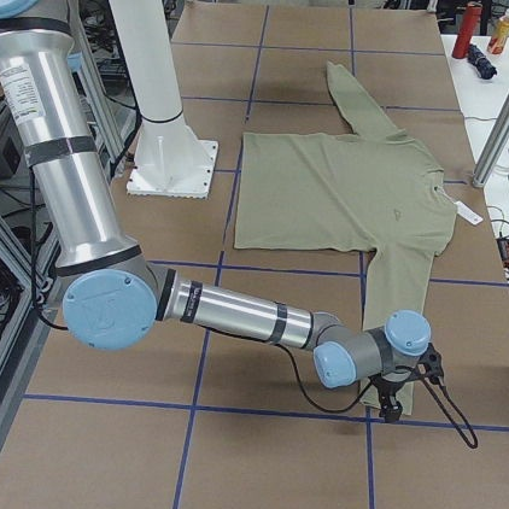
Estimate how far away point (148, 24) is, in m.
1.059
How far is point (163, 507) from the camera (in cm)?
90.3
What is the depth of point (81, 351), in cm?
110.2
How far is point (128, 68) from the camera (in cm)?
116.7
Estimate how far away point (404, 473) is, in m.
0.939
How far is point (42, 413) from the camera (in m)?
1.010
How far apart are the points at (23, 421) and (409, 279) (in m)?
1.012
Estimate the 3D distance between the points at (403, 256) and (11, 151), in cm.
230.4
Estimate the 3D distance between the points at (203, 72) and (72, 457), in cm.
151.1
